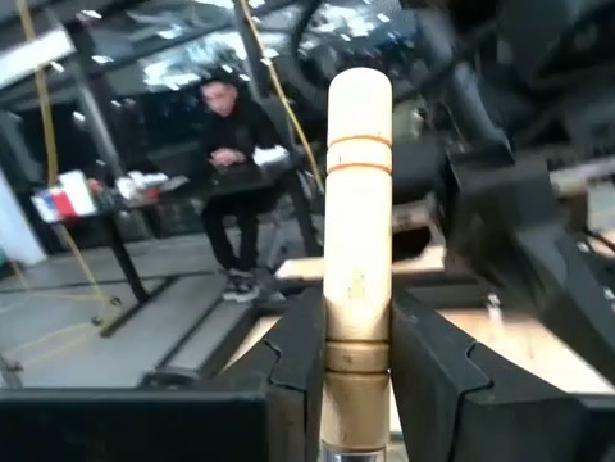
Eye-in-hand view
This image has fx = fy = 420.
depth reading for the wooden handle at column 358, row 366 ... 0.1 m
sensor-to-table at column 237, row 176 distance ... 2.1 m
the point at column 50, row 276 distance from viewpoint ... 3.9 m
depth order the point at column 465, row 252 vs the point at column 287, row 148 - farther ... the point at column 287, row 148
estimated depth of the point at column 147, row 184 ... 2.5 m
